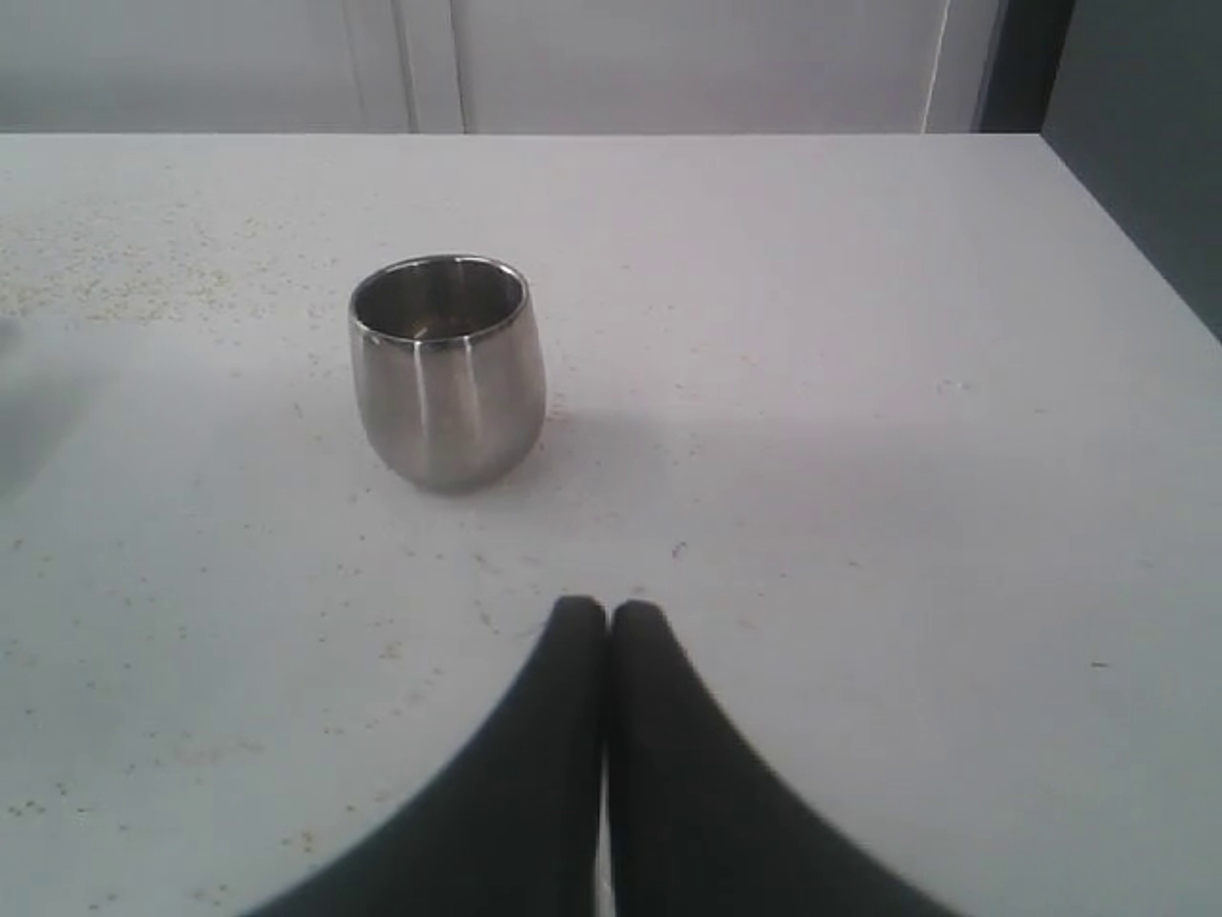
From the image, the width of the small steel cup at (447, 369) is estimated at 0.075 metres.
